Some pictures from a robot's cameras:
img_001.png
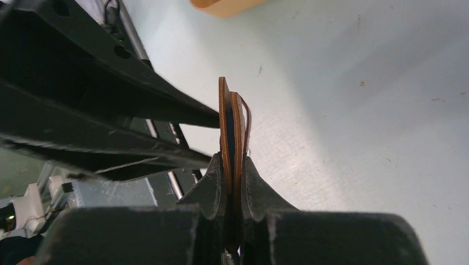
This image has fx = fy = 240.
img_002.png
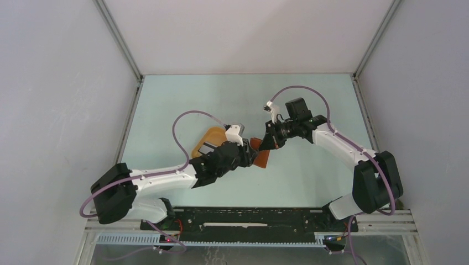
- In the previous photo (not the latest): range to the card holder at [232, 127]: 4.4 inches
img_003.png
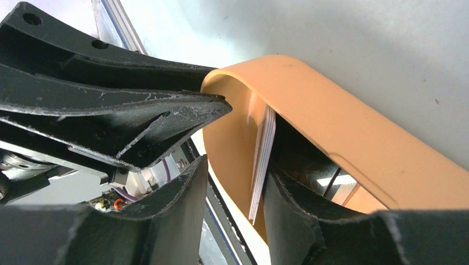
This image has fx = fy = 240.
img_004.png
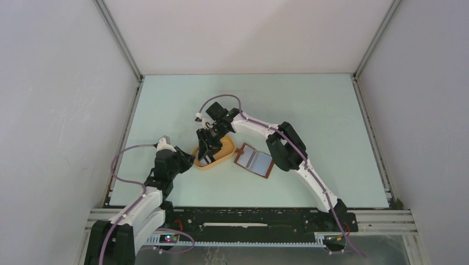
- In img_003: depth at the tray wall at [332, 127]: 3.5 inches
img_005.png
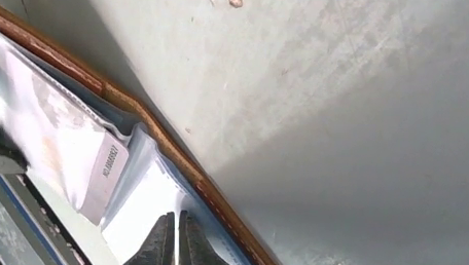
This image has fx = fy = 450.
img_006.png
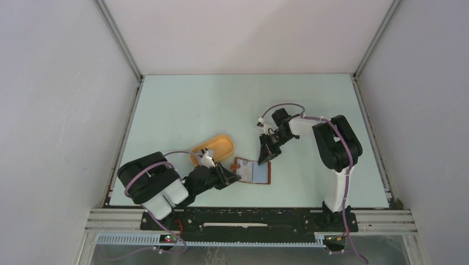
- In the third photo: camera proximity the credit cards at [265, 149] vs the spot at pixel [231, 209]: the credit cards at [265, 149]
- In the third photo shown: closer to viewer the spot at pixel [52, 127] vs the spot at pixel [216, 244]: the spot at pixel [52, 127]
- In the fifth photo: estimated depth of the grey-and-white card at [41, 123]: 6.5 inches
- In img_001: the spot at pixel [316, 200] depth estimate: 10.2 inches
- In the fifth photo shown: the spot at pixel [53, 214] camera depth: 12.1 inches
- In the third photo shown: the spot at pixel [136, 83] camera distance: 5.8 inches
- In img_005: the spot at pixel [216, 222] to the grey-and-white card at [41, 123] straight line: 3.2 inches
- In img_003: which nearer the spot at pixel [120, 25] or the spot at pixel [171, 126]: the spot at pixel [171, 126]
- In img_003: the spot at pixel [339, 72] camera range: 4.4 inches
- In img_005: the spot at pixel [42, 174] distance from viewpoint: 7.5 inches
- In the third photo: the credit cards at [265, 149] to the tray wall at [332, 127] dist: 1.6 inches
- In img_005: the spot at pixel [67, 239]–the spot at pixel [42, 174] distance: 5.3 inches
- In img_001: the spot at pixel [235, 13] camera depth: 12.1 inches
